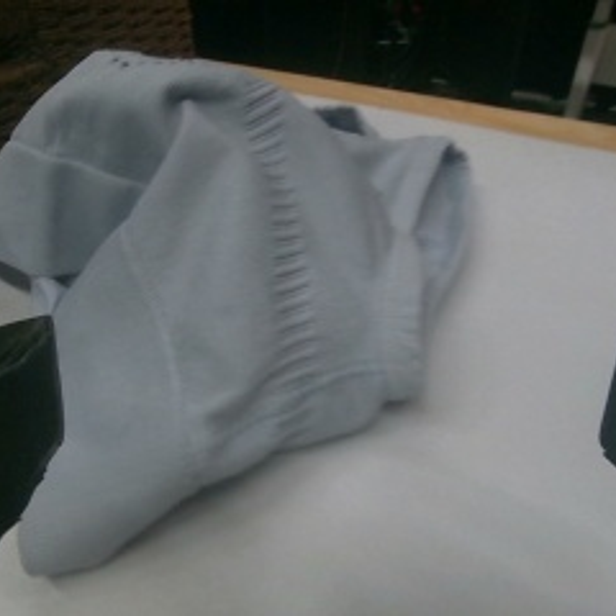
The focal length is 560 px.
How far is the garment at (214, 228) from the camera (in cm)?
20.3
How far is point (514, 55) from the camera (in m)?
1.511
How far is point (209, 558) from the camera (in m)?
0.178
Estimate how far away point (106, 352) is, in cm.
20.1
